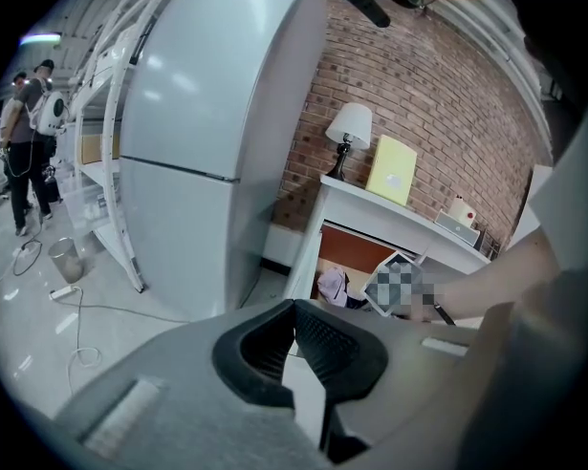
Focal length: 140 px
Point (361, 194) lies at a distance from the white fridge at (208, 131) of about thirty-two centimetres.
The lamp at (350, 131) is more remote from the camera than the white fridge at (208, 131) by twenty-seven centimetres.
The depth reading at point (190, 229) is thirty-three centimetres.
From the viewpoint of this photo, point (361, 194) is twenty-four centimetres away.
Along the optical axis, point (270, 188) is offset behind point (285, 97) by twenty-six centimetres.
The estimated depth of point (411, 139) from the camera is fifty-nine centimetres.
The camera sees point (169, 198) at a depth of thirty centimetres.
